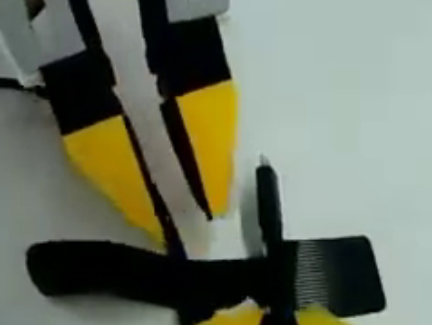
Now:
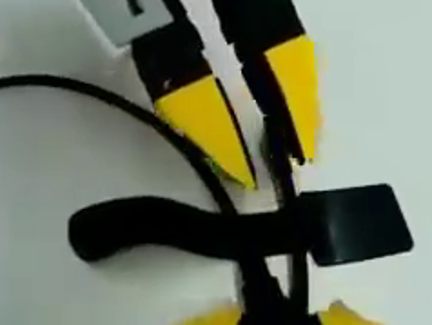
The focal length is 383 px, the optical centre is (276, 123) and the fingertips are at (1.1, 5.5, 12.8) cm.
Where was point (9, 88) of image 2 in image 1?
out of view
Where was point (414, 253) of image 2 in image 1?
[386, 313]
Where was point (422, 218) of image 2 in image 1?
[396, 277]
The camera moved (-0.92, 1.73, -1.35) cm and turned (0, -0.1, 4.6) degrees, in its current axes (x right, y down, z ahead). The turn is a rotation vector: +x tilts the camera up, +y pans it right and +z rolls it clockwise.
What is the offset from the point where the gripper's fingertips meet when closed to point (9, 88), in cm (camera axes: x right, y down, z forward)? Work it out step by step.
Match in image 1: out of view, so can't triangulate
Depth ~ 18.3 cm
Right of the camera ~ -15.5 cm
Down from the camera ~ -2.1 cm
From the fingertips = (right, down, depth) - fingertips = (-15.5, -2.1, 18.3) - (1.1, 5.5, 12.8) = (-16.6, -7.6, 5.5) cm
If I closed now, would that point be between the fingertips? no
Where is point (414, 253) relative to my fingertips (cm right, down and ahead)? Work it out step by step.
Match in image 1: (386, 313)
Lens distortion: too large to triangulate
Depth ~ 14.9 cm
Right of the camera ~ 5.9 cm
Down from the camera ~ 5.5 cm
From the fingertips = (right, down, depth) - fingertips = (5.9, 5.5, 14.9) - (1.1, 5.5, 12.8) = (4.8, 0.0, 2.1) cm
If I closed now, would that point be between the fingertips? no
